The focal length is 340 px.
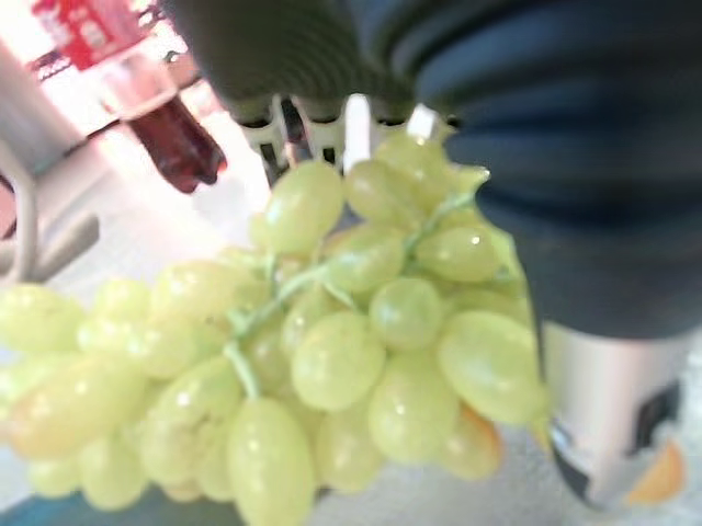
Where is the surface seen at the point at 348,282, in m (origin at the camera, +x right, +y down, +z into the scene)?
(-0.003, 0.000, 0.108)

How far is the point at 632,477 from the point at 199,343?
11.7cm

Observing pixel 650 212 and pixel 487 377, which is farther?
pixel 487 377

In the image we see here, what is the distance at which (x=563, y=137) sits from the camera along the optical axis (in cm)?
4.6

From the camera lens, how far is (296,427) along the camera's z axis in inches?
3.88

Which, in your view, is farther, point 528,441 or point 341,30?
point 528,441

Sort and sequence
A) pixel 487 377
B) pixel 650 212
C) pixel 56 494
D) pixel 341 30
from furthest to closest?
pixel 56 494 > pixel 487 377 > pixel 341 30 > pixel 650 212

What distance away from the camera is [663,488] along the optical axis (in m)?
0.079

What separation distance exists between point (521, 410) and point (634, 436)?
2.4 centimetres

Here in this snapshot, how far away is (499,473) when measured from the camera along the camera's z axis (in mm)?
99

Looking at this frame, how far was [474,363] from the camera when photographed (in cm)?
9.1

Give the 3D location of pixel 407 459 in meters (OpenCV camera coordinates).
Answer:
(0.013, 0.047, 0.091)

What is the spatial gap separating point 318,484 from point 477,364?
6.0cm

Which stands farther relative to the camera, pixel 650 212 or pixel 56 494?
pixel 56 494

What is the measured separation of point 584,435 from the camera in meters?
0.071

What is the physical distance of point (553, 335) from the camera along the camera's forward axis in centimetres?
6.5

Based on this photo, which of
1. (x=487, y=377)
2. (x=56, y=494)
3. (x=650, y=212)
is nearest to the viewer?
(x=650, y=212)

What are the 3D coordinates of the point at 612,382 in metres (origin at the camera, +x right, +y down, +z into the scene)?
(0.046, 0.018, 0.062)

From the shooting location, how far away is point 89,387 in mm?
103

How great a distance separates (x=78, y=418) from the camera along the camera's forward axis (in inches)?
3.99

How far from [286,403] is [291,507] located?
0.088ft

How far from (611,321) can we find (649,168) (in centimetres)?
2.5
